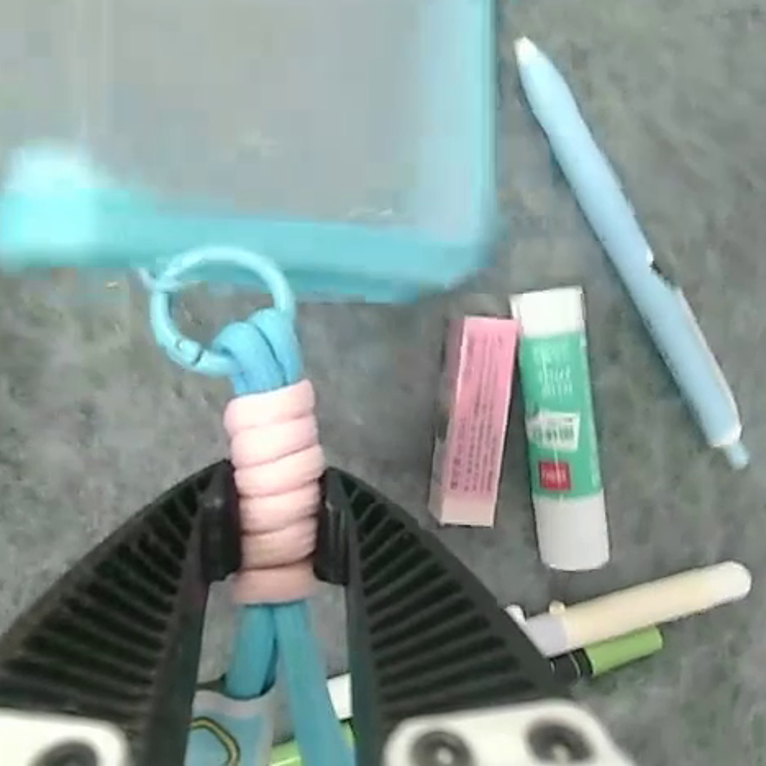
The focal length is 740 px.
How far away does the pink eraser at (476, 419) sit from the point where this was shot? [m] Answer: 0.207 meters.
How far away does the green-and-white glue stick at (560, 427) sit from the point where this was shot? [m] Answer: 0.210 meters.
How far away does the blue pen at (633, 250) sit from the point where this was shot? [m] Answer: 0.218 meters.
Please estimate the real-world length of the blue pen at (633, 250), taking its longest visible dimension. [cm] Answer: 14.9 centimeters.
